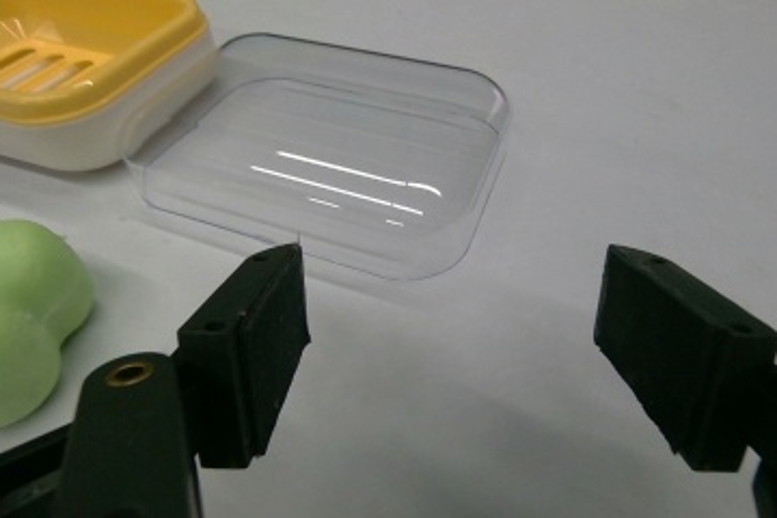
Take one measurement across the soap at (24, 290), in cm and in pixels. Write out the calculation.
Actual size ~ 5.0 cm
Opposite edges: (24, 221), (24, 417)
Size in pixels = 417 - 221 = 196 px
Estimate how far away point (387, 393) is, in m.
0.126
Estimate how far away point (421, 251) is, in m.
0.157
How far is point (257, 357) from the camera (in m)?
0.072
